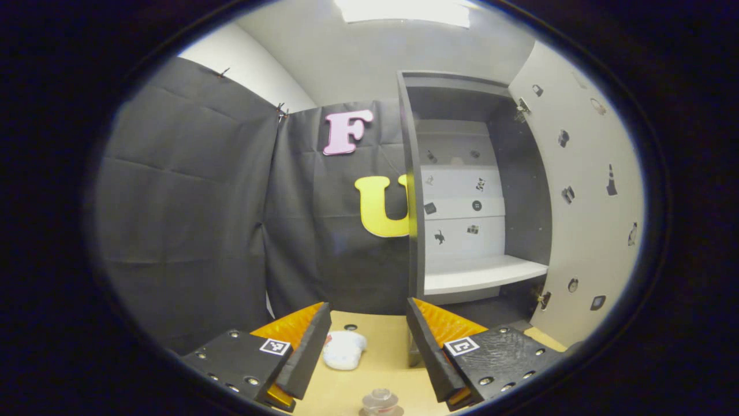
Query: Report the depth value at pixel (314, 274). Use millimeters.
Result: about 922 millimeters
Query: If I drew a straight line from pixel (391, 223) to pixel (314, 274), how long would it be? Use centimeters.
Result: about 52.3 centimeters
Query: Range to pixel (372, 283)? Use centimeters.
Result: about 86.9 centimeters
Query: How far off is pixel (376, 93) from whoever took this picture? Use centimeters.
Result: about 215.4 centimeters
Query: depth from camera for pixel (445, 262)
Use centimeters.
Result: about 60.7 centimeters
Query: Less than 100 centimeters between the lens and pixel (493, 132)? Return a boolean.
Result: true
